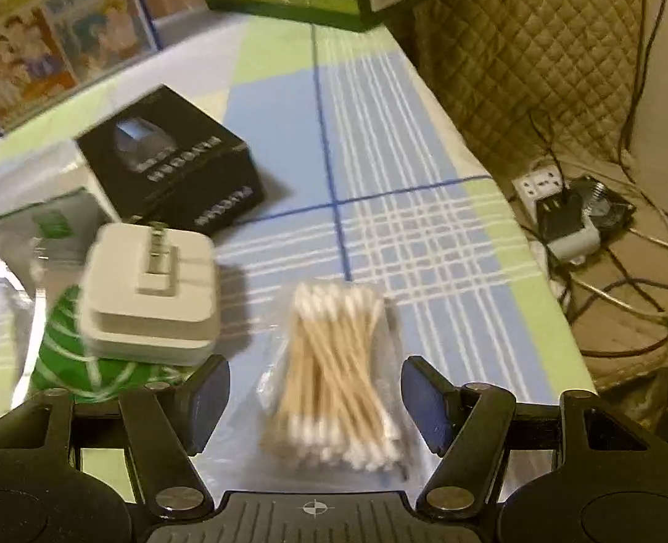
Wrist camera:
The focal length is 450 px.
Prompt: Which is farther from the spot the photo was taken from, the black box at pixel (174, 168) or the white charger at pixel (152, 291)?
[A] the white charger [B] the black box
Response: [B] the black box

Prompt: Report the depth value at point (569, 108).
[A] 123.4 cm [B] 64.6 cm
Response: [B] 64.6 cm

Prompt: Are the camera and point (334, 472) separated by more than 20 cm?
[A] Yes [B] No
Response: [B] No

